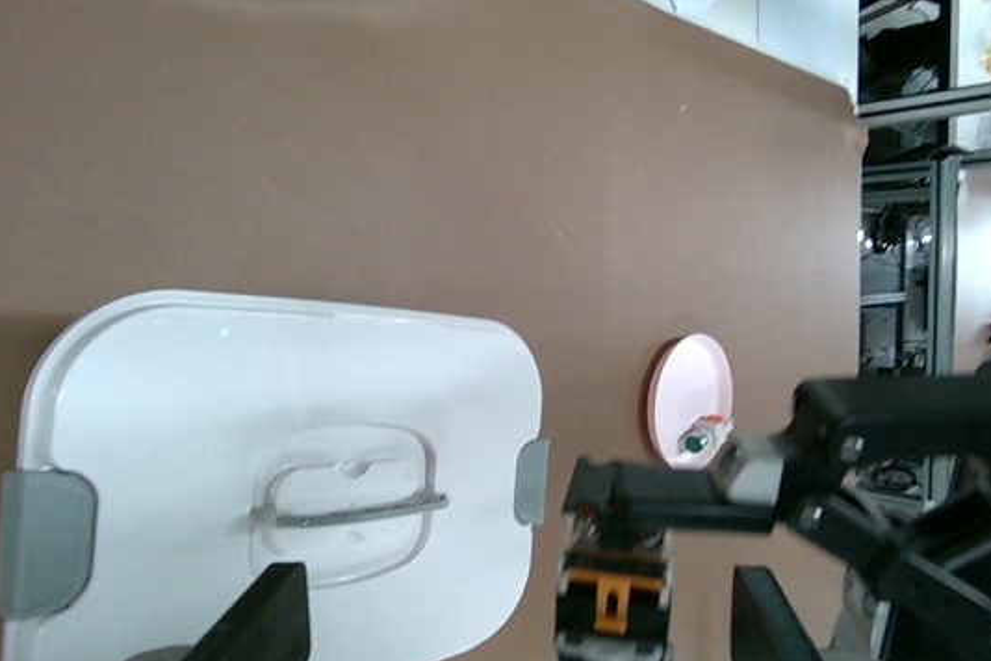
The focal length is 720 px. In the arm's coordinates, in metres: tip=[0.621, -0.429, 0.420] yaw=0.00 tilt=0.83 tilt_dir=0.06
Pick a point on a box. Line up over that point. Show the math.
Box: at (186, 416)
Going straight down, the gripper lands at: (138, 454)
Gap right in the image ~ 0.023 m
Gap up in the image ~ 0.016 m
Image right, in the arm's axes = (cos(yaw), sin(yaw)) = (cos(0.00), sin(0.00)) = (1.000, 0.000)
Image up, in the arm's axes = (-sin(yaw), cos(yaw)) = (0.000, 1.000)
Move = gap right * image right + gap up * image up = 0.023 * (1.000, 0.000) + 0.016 * (0.000, 1.000) = (0.023, 0.016) m
New position = tip + move = (0.621, -0.429) + (0.023, 0.016) = (0.644, -0.413) m
Distance to move = sqrt(0.023**2 + 0.016**2) = 0.028 m
Lined up to begin with (within 0.02 m)? 0.028 >= 0.02, so no
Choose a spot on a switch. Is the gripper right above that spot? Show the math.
Switch: at (615, 595)
Going straight down, the gripper lands at: (138, 454)
Gap right in the image ~ 0.100 m
Gap up in the image ~ -0.043 m
Image right, in the arm's axes = (cos(yaw), sin(yaw)) = (cos(0.00), sin(0.00)) = (1.000, 0.000)
Image up, in the arm's axes = (-sin(yaw), cos(yaw)) = (0.000, 1.000)
Move = gap right * image right + gap up * image up = 0.100 * (1.000, 0.000) + (-0.043) * (0.000, 1.000) = (0.100, -0.043) m
New position = tip + move = (0.621, -0.429) + (0.100, -0.043) = (0.721, -0.472) m
Distance to move = sqrt(0.100**2 + (-0.043)**2) = 0.109 m
Lined up (within 0.02 m)? 0.109 >= 0.02, so no
